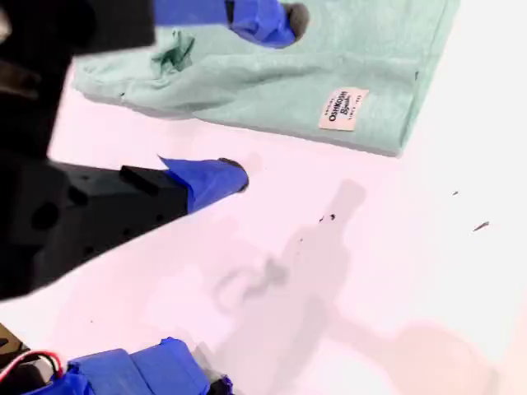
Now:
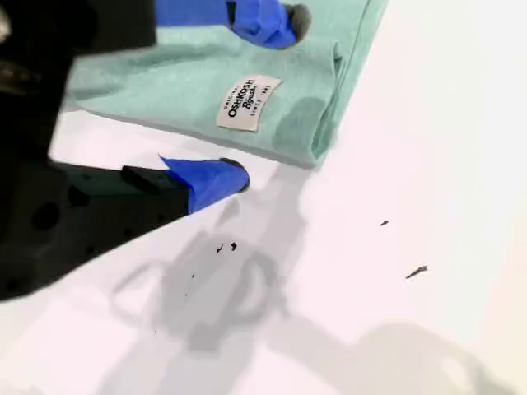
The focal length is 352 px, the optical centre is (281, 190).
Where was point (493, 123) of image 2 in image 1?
out of view
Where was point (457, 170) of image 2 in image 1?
out of view
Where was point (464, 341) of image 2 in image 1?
out of view
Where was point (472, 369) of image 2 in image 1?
out of view
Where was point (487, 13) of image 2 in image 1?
out of view
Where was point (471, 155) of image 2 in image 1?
out of view
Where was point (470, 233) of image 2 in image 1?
out of view
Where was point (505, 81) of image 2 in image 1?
out of view
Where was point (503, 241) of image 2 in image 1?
out of view
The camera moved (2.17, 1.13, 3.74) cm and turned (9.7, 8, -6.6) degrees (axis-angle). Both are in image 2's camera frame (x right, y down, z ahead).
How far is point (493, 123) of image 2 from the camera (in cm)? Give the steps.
Same point in image 1: out of view, so can't triangulate
Depth ≈ 12.3 cm
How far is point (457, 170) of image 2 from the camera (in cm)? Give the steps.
Same point in image 1: out of view, so can't triangulate
Depth ≈ 12.5 cm
